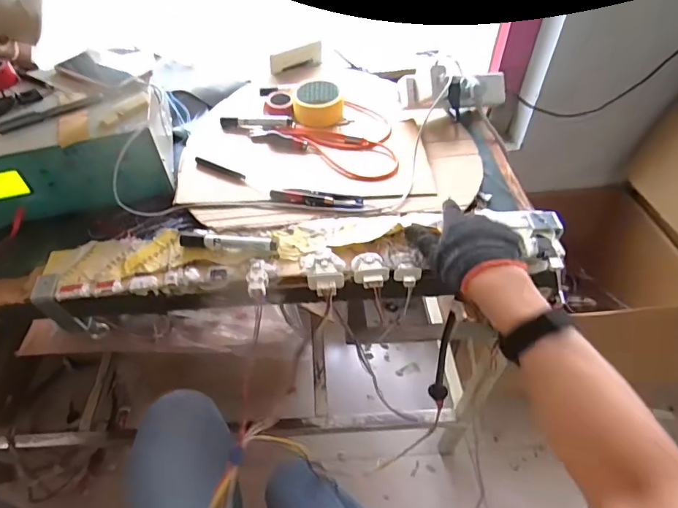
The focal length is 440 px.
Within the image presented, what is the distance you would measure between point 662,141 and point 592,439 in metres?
1.123

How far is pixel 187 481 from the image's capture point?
49.4 cm

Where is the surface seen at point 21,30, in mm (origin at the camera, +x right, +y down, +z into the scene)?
(-757, -534, 967)

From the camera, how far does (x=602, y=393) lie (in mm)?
348

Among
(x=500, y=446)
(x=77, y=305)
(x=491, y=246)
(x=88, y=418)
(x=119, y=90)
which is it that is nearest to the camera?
(x=491, y=246)

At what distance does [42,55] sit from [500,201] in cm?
98.0

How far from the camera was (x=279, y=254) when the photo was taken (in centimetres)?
56.0

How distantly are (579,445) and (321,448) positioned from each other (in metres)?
0.983

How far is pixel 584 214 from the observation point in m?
1.422

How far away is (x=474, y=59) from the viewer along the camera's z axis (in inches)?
45.99

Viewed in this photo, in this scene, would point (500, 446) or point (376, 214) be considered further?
point (500, 446)

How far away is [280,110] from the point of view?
0.780 metres

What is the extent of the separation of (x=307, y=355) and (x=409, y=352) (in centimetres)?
38.0

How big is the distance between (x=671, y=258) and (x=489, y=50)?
693 millimetres

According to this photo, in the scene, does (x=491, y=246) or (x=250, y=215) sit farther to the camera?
(x=250, y=215)

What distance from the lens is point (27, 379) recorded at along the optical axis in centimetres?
126.1

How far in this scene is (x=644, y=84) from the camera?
3.592ft

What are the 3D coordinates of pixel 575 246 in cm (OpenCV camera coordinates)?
(74.5, -2.5, 147.0)

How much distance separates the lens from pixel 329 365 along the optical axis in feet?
3.871

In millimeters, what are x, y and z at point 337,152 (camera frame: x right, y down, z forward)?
(-4, -166, 713)

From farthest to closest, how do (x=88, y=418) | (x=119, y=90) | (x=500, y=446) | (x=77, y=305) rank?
(x=500, y=446)
(x=88, y=418)
(x=119, y=90)
(x=77, y=305)

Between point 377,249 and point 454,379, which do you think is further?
point 454,379

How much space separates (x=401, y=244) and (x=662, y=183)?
0.946m
